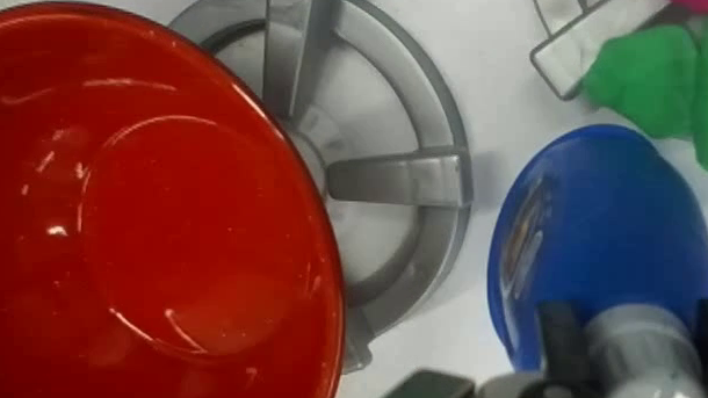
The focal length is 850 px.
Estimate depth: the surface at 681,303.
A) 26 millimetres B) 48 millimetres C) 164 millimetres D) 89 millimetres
C) 164 millimetres
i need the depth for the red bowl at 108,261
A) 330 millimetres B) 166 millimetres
A) 330 millimetres
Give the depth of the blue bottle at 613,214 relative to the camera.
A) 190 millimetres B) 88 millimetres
A) 190 millimetres
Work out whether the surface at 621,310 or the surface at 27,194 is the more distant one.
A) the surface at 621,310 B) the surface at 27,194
B) the surface at 27,194
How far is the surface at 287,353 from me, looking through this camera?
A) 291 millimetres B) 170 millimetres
A) 291 millimetres
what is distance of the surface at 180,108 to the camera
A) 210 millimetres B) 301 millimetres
B) 301 millimetres
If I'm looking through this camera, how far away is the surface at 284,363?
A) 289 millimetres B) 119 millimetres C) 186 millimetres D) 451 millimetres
A) 289 millimetres
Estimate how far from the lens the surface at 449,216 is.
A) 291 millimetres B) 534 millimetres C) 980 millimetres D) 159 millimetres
A) 291 millimetres
